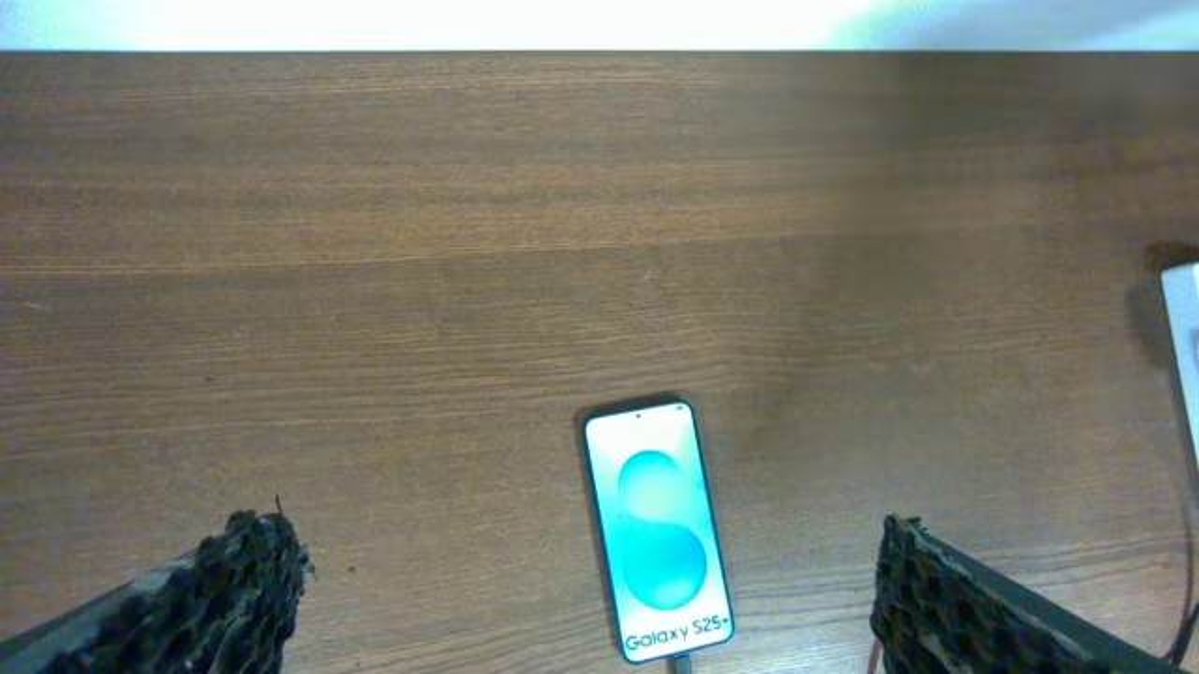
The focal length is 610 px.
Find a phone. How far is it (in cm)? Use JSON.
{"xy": [671, 601], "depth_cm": 39.2}
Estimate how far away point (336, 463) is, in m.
0.378
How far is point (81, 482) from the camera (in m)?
0.354
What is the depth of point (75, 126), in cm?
38.1
